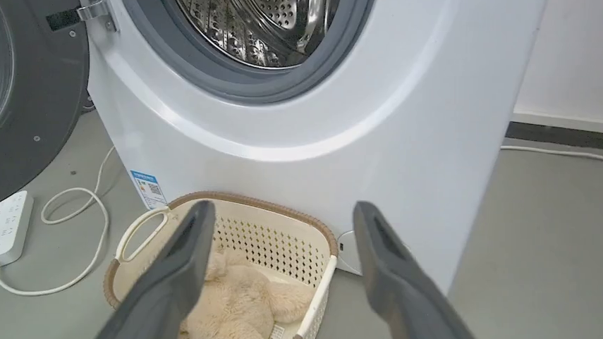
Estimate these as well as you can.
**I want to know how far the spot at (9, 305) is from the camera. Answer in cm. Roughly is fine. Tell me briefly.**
That's 60 centimeters.

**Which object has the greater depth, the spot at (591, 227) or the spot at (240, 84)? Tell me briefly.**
The spot at (591, 227) is deeper.

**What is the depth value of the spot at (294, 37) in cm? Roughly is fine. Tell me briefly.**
About 75 centimeters.

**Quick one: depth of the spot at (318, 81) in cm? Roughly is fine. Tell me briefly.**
The depth is 41 centimeters.

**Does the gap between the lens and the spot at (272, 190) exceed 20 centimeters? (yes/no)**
yes

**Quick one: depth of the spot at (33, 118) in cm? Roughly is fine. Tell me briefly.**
It's roughly 44 centimeters from the lens.

